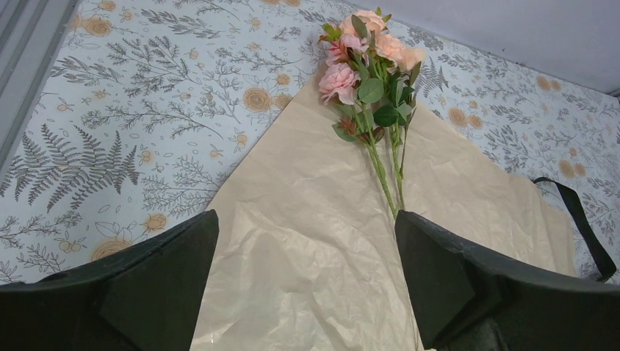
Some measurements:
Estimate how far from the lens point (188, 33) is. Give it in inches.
17.6 inches
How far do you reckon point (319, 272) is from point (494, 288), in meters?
0.328 meters
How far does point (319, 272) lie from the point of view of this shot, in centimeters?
38.2 centimeters
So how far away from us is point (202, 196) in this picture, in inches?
14.9 inches
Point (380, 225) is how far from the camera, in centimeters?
43.6 centimeters
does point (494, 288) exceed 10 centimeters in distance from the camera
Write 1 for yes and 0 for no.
0
